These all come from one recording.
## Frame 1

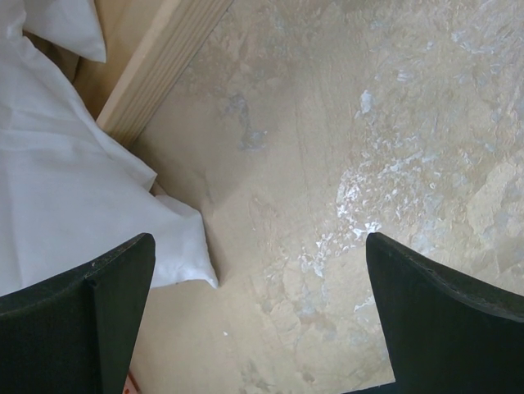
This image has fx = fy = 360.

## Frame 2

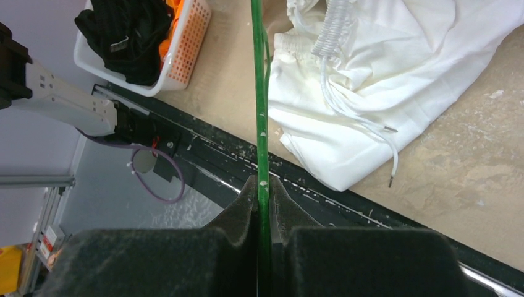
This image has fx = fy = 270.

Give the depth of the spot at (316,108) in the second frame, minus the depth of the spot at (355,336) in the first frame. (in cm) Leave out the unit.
11.8
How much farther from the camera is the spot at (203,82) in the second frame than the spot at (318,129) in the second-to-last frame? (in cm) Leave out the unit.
31.6
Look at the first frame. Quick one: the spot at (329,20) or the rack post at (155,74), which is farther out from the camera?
rack post at (155,74)
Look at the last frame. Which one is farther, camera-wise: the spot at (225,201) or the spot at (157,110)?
spot at (157,110)
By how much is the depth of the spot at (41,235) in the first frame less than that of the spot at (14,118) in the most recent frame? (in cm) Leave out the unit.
37.8
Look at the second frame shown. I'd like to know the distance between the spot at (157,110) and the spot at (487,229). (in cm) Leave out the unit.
68.6
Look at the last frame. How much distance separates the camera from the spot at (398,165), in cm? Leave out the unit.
41.3
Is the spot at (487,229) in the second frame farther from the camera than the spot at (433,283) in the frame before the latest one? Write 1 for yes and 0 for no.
1
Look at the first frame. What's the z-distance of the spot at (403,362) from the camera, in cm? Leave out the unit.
10.9
